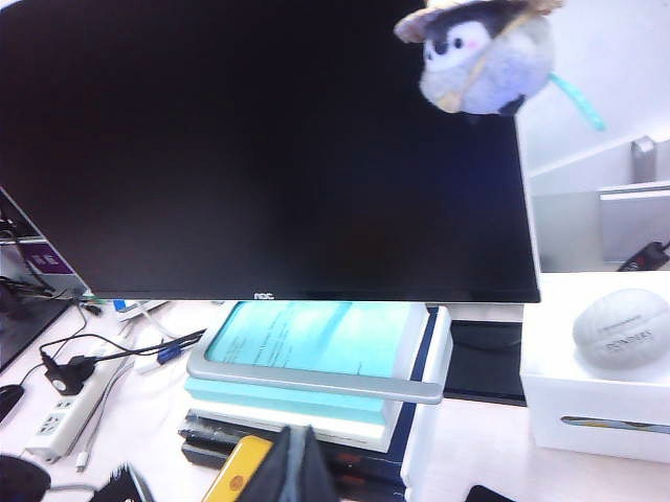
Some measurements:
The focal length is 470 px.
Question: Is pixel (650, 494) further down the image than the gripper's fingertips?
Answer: yes

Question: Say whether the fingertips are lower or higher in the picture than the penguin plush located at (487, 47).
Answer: lower

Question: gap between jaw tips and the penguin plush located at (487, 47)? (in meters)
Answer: roughly 0.179m

